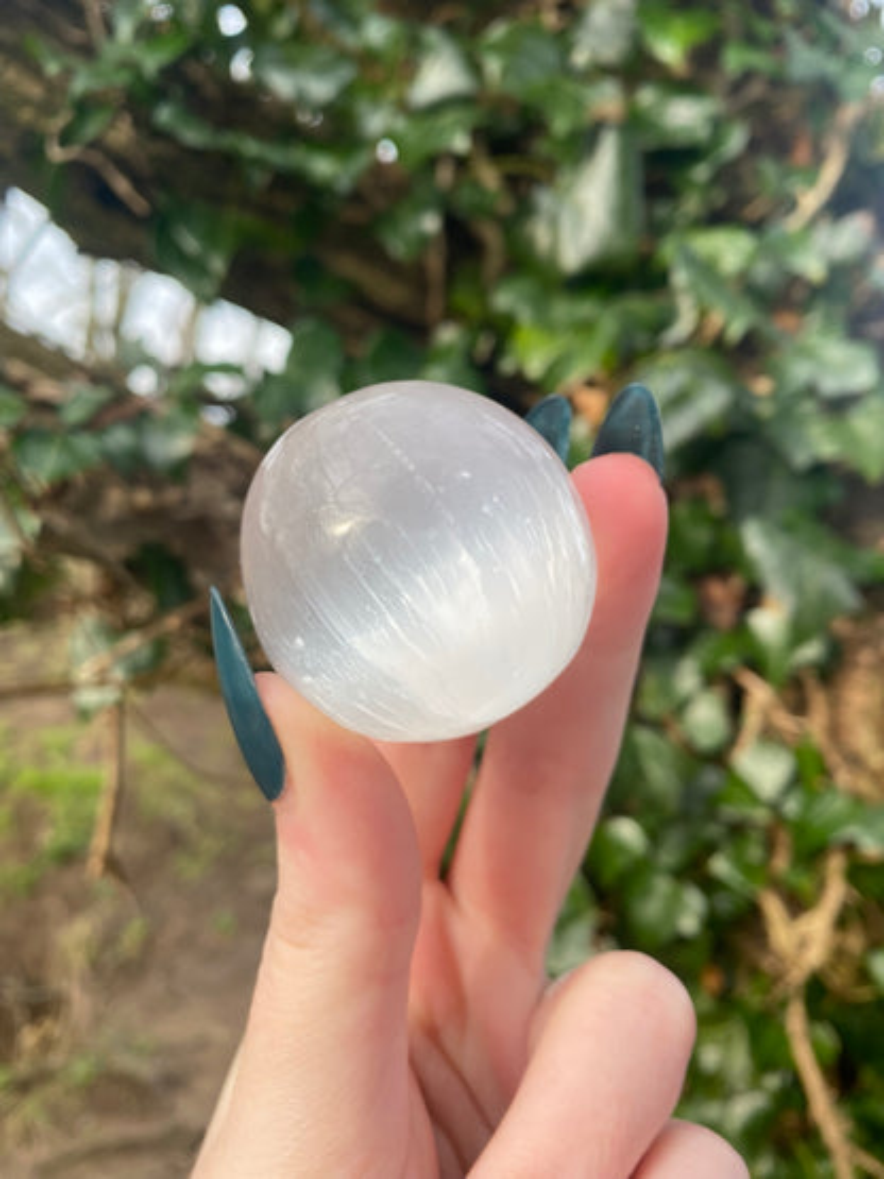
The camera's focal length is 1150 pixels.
will need to grip the selenite sphere near (x=417, y=559), how wide is it
Answer in cm. Number only. 4.9
Depth estimate for the selenite sphere near (x=417, y=559), please. Answer in cm. Number only. 15.6
